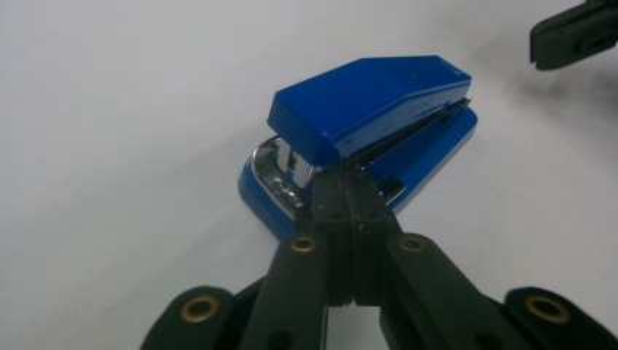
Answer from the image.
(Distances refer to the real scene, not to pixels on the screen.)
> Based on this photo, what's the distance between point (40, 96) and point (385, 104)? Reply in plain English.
approx 6.3 inches
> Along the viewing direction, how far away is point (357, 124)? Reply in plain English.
Depth: 3.1 inches.
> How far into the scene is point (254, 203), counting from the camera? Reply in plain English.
Depth: 4.9 inches.
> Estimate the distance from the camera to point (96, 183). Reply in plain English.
It's about 4.9 inches away.
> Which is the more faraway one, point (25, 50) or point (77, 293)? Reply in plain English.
Point (25, 50) is the more distant one.
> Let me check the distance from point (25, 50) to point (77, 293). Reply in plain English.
About 5.6 inches.
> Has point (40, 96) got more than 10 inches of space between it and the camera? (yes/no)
no
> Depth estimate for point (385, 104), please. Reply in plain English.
3.4 inches.
